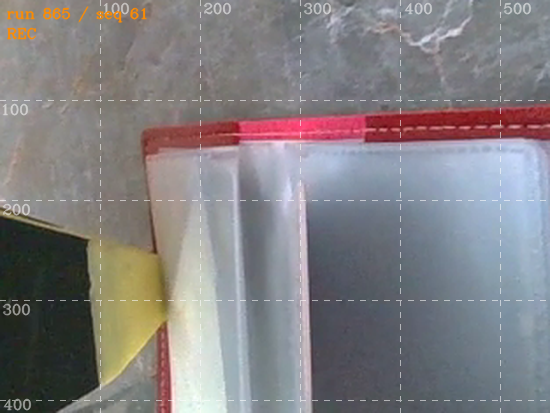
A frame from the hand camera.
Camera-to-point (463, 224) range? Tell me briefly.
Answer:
Its depth is about 10.0 cm.
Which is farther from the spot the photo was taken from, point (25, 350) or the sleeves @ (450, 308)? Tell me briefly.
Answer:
Point (25, 350) sits farther back.
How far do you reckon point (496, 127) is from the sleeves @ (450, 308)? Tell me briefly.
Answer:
Somewhere around 2.8 cm.
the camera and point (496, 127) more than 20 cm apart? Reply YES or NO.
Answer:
NO
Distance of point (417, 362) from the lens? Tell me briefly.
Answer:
I'd estimate 11.0 cm.
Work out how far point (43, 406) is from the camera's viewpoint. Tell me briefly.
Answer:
The camera is 16.1 cm from point (43, 406).
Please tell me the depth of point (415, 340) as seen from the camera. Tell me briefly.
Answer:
Somewhere near 11.0 cm.
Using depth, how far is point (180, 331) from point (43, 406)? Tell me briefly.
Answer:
Around 3.9 cm.
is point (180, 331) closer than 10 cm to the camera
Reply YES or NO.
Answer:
NO
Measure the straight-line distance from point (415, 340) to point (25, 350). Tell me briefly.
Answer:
My estimate is 9.3 cm.
